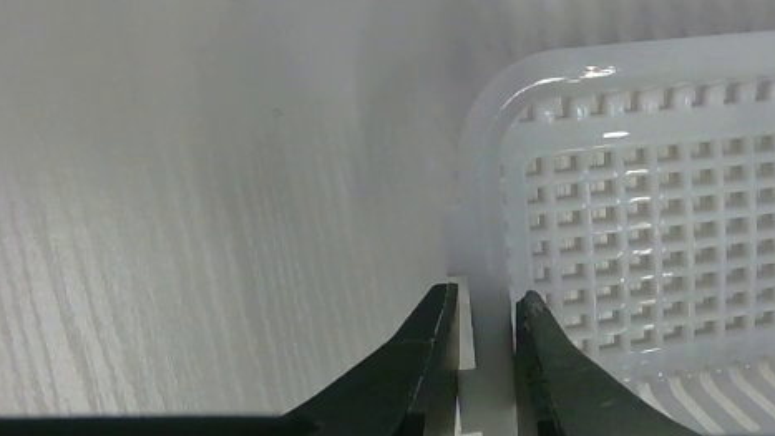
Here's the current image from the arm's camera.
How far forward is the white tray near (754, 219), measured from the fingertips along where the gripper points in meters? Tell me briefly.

About 0.040 m.

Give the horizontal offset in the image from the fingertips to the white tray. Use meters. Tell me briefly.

0.077 m right to line up with the white tray.

